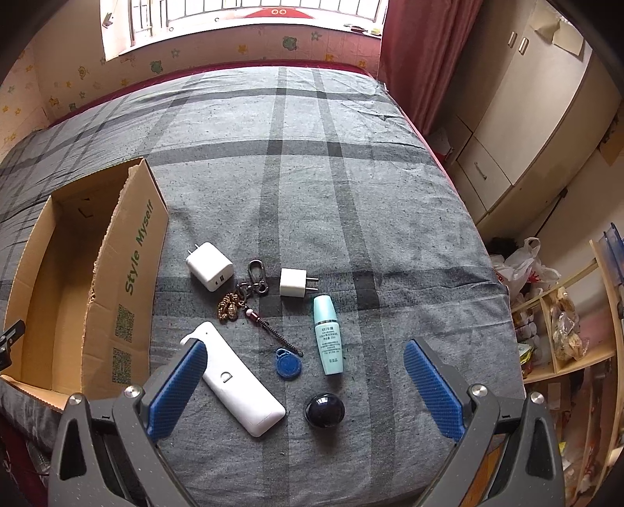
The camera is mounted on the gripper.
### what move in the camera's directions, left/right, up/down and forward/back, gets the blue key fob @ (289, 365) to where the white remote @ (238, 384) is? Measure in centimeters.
5.0 cm left, 1.5 cm down, 2.4 cm back

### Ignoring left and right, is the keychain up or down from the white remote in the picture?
Up

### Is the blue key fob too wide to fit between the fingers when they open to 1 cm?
Yes

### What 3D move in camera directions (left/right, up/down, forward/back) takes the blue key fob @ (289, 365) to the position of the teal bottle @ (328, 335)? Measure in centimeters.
4.1 cm right, 3.2 cm up, 0.3 cm forward

